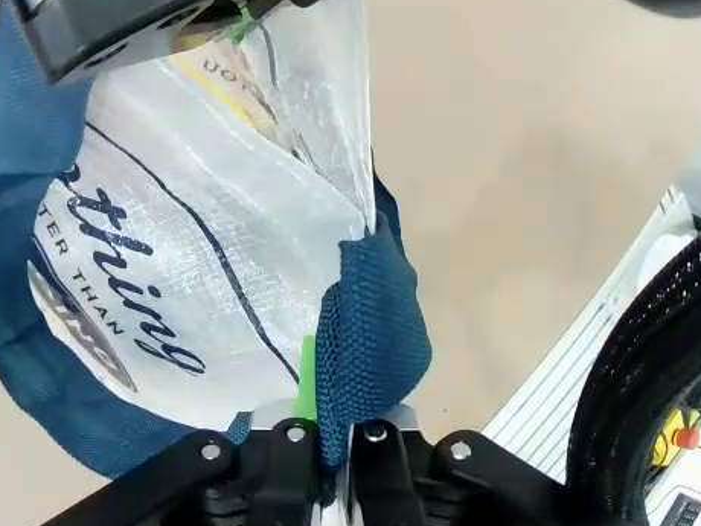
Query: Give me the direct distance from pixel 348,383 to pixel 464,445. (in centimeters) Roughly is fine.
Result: Approximately 3 cm.
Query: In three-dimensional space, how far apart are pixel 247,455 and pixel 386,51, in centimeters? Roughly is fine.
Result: Approximately 36 cm.
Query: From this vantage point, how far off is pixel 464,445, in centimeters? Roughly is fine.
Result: Approximately 11 cm.
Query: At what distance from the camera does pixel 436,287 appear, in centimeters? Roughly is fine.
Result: Approximately 45 cm.
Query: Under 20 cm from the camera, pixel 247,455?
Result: Yep.
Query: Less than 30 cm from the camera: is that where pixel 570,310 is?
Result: Nope.
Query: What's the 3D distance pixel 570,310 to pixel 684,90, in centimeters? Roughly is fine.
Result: Approximately 33 cm.
